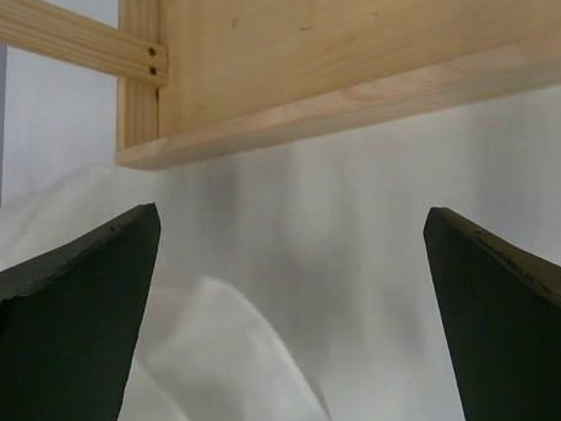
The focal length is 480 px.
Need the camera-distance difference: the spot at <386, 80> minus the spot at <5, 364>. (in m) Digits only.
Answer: 0.254
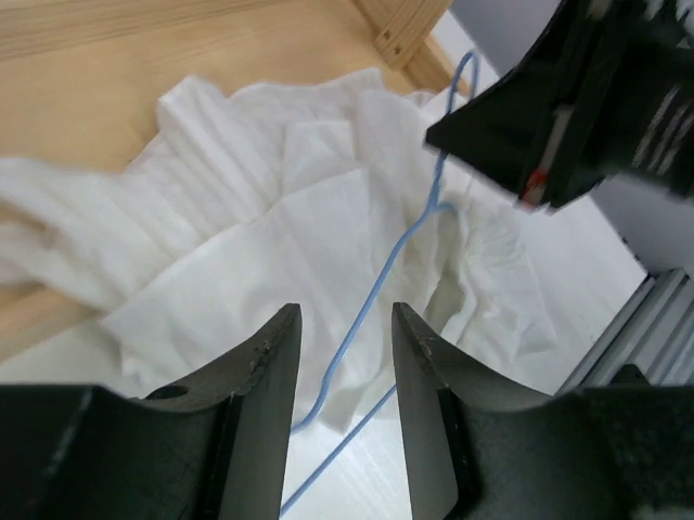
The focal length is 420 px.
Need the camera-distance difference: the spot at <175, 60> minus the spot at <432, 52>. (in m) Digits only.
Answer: -0.073
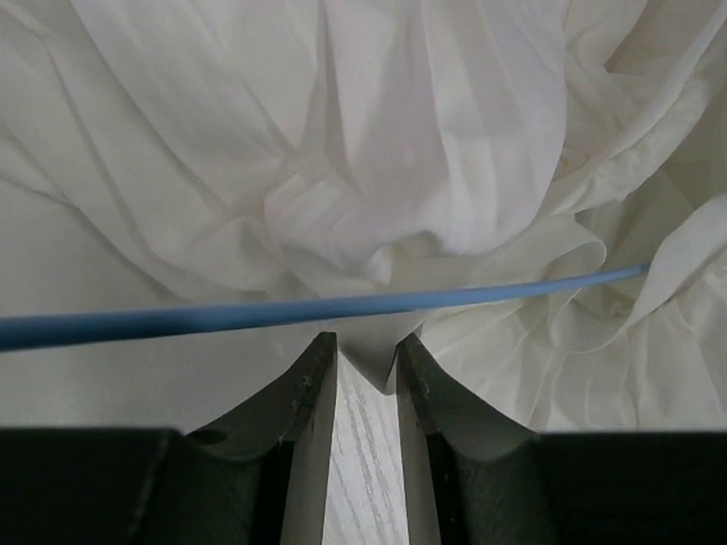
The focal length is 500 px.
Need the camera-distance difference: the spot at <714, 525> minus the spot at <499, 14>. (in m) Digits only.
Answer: -0.115
